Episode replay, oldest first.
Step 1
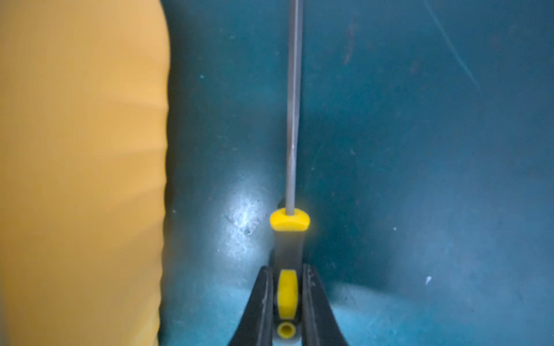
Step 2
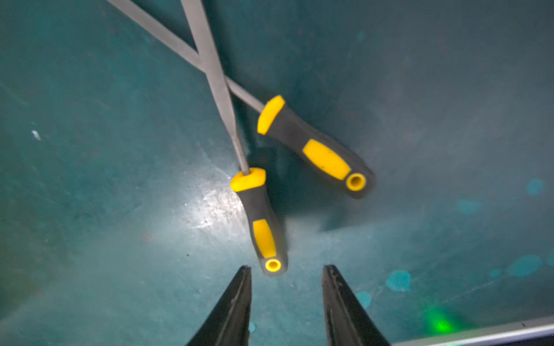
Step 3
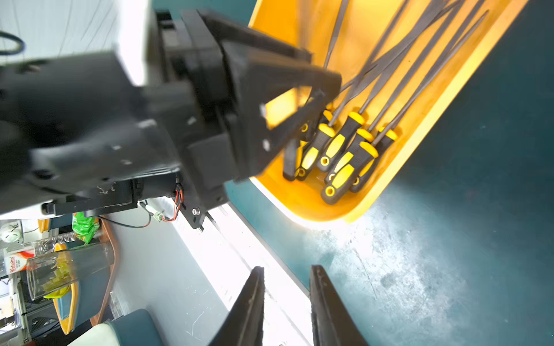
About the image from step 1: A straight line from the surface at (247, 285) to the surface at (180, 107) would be 3.5 inches long.
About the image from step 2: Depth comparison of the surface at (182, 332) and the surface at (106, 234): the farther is the surface at (182, 332).
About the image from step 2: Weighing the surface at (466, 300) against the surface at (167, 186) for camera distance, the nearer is the surface at (167, 186).
